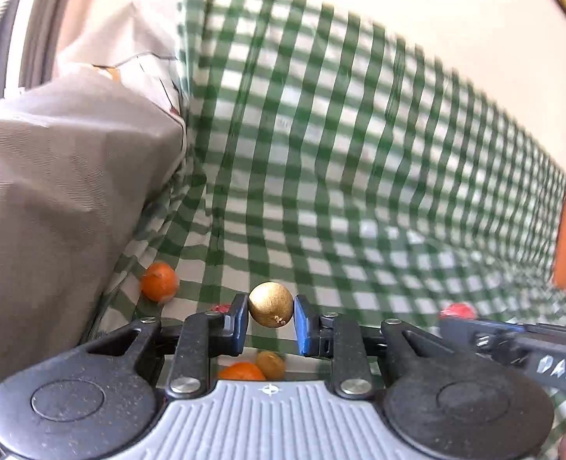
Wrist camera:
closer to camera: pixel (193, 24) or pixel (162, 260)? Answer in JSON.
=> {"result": "pixel (162, 260)"}
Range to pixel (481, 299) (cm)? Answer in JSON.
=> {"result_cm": 47}
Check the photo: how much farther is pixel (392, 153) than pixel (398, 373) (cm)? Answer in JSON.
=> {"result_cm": 49}
